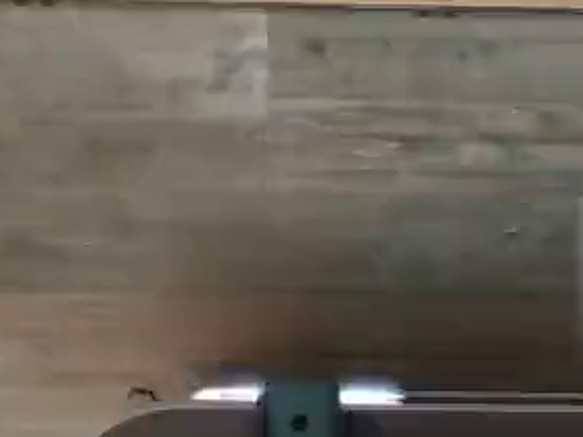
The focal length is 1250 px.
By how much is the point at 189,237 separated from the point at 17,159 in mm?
149

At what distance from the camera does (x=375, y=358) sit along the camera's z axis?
994 millimetres

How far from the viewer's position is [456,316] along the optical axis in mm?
984

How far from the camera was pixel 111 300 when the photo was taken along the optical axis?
1024 millimetres

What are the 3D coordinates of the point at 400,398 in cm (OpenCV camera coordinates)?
(5.9, 9.8, 68.2)

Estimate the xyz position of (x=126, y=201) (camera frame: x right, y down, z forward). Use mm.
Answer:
(-130, -13, 1022)

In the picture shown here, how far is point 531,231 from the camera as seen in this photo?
0.975 metres

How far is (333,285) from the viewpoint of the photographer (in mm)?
999

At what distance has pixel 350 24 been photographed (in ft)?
3.267

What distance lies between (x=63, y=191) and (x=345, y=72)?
0.798ft

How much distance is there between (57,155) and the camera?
1.030 meters

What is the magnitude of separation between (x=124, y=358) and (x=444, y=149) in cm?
30.3

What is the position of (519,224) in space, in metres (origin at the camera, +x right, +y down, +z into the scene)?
(0.178, 0.005, 0.977)

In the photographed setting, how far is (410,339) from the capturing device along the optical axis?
990mm

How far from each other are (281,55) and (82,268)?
0.758 feet

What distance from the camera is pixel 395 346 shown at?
0.991 m

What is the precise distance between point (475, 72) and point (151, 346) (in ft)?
1.103

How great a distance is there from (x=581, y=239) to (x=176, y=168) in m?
0.326
